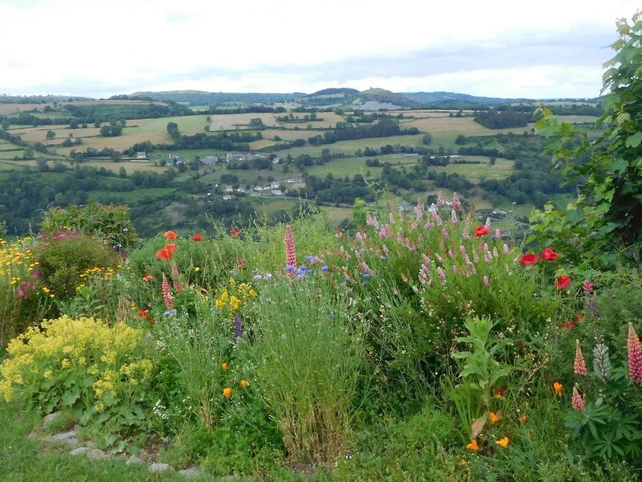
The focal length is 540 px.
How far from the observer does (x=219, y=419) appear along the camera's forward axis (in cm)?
405

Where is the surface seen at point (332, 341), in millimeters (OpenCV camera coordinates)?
(79, 696, 3785)

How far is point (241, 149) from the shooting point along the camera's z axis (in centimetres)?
3997

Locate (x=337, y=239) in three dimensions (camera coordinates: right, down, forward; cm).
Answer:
(18, -2, 582)

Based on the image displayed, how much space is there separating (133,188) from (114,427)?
27402 millimetres

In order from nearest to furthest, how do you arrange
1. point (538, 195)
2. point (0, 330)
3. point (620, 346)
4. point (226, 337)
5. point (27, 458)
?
point (620, 346), point (27, 458), point (226, 337), point (0, 330), point (538, 195)

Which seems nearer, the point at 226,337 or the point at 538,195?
the point at 226,337

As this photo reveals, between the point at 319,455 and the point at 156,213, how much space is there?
19818 millimetres

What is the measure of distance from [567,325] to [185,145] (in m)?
40.1

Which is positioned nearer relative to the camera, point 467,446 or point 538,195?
point 467,446

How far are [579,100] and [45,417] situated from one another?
19.8m

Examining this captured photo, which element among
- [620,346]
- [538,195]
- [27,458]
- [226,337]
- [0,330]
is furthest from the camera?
[538,195]

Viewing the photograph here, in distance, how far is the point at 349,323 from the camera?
12.9 feet

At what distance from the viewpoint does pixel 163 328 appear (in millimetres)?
4958

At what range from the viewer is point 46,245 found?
7.56 m

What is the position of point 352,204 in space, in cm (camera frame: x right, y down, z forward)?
(63, -72, 1076)

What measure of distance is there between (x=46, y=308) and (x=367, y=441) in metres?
5.23

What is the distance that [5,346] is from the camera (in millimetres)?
6573

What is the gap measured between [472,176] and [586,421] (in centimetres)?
1718

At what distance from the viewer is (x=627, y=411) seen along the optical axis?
293 cm

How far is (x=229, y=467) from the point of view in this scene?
143 inches

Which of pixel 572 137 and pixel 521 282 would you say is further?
pixel 572 137

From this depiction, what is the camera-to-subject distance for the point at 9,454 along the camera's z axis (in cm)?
404
